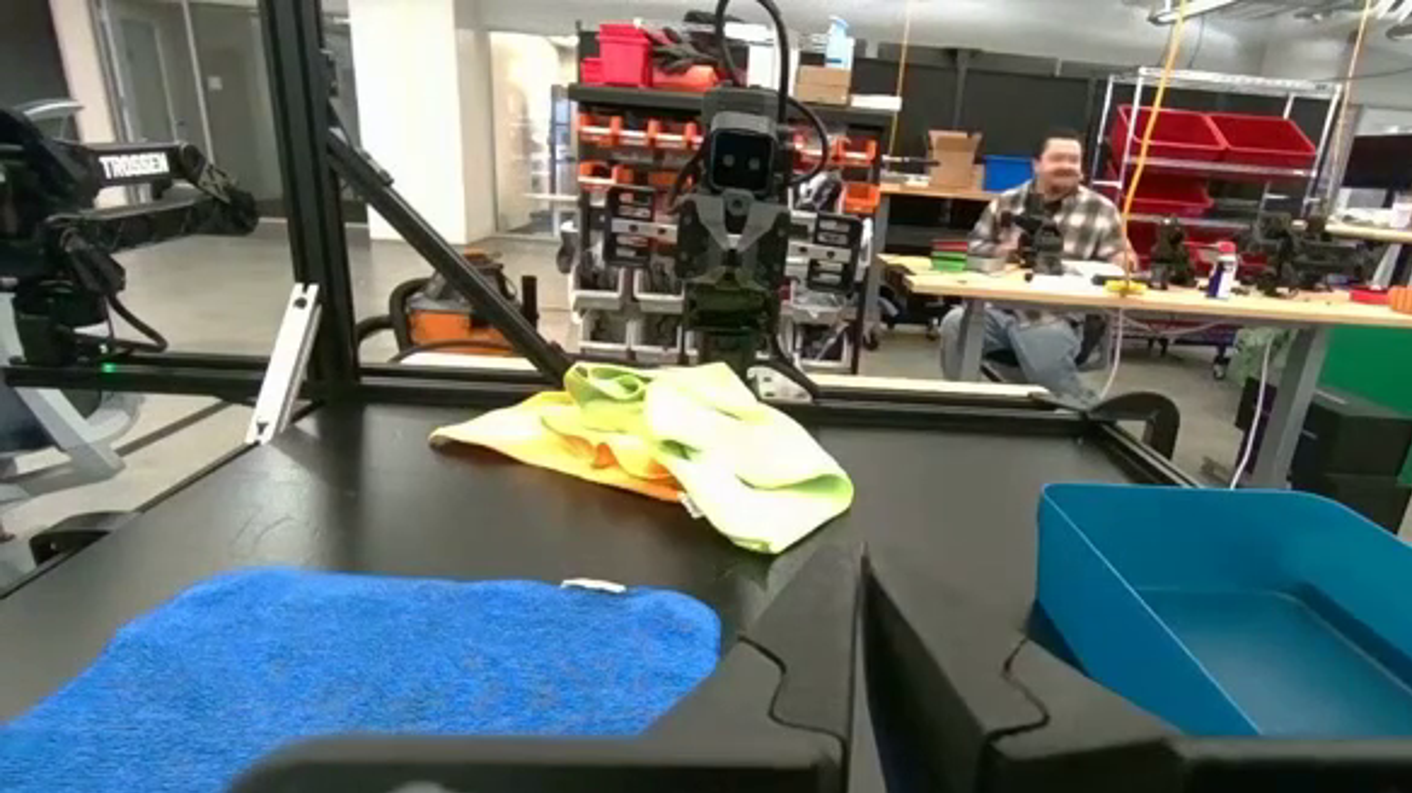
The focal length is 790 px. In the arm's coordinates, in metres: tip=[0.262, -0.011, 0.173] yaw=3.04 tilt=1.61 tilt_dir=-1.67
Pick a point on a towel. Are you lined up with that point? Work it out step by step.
Towel: pixel (281, 656)
Going straight down, the gripper lands: below the picture
Gap right in the picture ≈ -0.229 m
Gap up in the picture ≈ 0.209 m
Picture right, in the arm's axes = (cos(yaw), sin(yaw)) = (cos(3.04), sin(3.04)) = (-0.995, 0.101)
Picture up, in the arm's axes = (-sin(yaw), cos(yaw)) = (-0.101, -0.995)
Move = gap right · picture right + gap up · picture up = -0.229 · (-0.995, 0.101) + 0.209 · (-0.101, -0.995) = (0.207, -0.231) m
New position = tip + move = (0.262, -0.011) + (0.207, -0.231) = (0.469, -0.242) m
Length of the move = √(0.207² + (-0.231)²) = 0.310 m
Lined up (within 0.02 m)? 0.310 ≥ 0.02, so no
